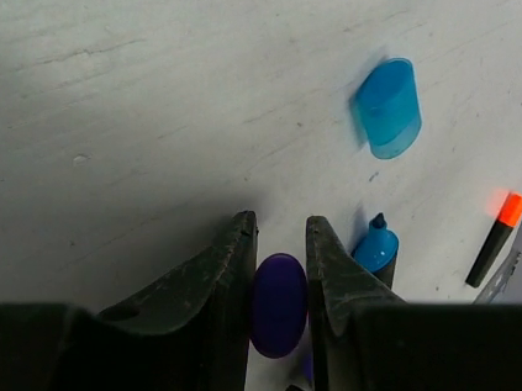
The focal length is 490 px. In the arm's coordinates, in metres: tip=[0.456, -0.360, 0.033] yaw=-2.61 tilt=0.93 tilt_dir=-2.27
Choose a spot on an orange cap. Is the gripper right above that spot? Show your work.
Orange cap: pixel (512, 210)
Spot straight below the gripper: (254, 210)
Gap right in the image ≈ 0.340 m
Gap up in the image ≈ -0.213 m
Image right, in the arm's axes = (cos(yaw), sin(yaw)) = (cos(-2.61), sin(-2.61)) = (-0.862, -0.507)
Image up, in the arm's axes = (-sin(yaw), cos(yaw)) = (0.507, -0.862)
Move = gap right * image right + gap up * image up = 0.340 * (-0.862, -0.507) + (-0.213) * (0.507, -0.862) = (-0.401, 0.011) m
New position = tip + move = (0.456, -0.360) + (-0.401, 0.011) = (0.055, -0.349) m
Length of the move = sqrt((-0.401)^2 + 0.011^2) = 0.401 m
Lined up (within 0.02 m)? 0.401 >= 0.02, so no
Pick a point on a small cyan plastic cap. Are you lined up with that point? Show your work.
Small cyan plastic cap: pixel (386, 98)
Spot straight below the gripper: (254, 210)
Gap right in the image ≈ 0.055 m
Gap up in the image ≈ 0.023 m
Image right, in the arm's axes = (cos(yaw), sin(yaw)) = (cos(-2.61), sin(-2.61)) = (-0.862, -0.507)
Image up, in the arm's axes = (-sin(yaw), cos(yaw)) = (0.507, -0.862)
Move = gap right * image right + gap up * image up = 0.055 * (-0.862, -0.507) + 0.023 * (0.507, -0.862) = (-0.036, -0.048) m
New position = tip + move = (0.456, -0.360) + (-0.036, -0.048) = (0.420, -0.408) m
Length of the move = sqrt((-0.036)^2 + (-0.048)^2) = 0.060 m
Lined up (within 0.02 m)? 0.060 >= 0.02, so no
